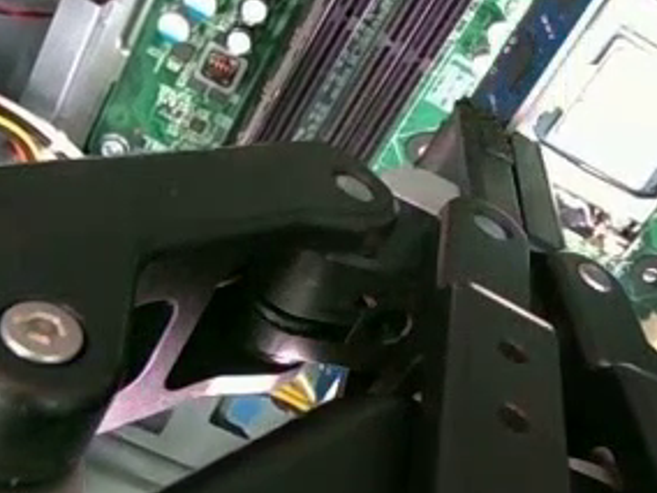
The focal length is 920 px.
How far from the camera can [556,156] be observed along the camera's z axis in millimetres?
236

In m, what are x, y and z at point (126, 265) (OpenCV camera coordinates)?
(-0.018, 0.002, 0.085)

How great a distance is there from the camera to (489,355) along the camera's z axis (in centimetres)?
8.9

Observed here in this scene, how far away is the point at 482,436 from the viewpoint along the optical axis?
0.078 meters

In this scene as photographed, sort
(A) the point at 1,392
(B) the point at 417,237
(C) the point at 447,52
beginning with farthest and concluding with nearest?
1. (C) the point at 447,52
2. (B) the point at 417,237
3. (A) the point at 1,392

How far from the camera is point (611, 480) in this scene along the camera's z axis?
91 millimetres

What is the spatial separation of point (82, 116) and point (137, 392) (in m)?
0.174

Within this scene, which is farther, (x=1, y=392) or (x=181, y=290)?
(x=181, y=290)

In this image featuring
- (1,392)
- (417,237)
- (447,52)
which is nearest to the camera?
(1,392)

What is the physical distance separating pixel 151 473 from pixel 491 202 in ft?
0.746

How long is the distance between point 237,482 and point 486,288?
0.137ft

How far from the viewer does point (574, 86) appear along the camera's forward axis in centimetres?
22.6

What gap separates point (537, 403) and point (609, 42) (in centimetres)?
15.6

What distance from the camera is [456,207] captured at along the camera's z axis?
0.120 m

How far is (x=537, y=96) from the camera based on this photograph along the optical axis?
229mm

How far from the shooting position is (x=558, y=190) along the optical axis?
24.3 cm

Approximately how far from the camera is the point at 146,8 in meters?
0.236

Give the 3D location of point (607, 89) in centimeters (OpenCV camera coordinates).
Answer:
(7.0, -4.0, 22.5)

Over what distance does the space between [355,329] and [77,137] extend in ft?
0.554

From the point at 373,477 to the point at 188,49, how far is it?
17.7 centimetres

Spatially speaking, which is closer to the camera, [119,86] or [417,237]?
[417,237]

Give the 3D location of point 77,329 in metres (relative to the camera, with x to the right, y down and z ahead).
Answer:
(-0.020, 0.007, 0.076)

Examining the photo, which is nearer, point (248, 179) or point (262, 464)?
point (262, 464)
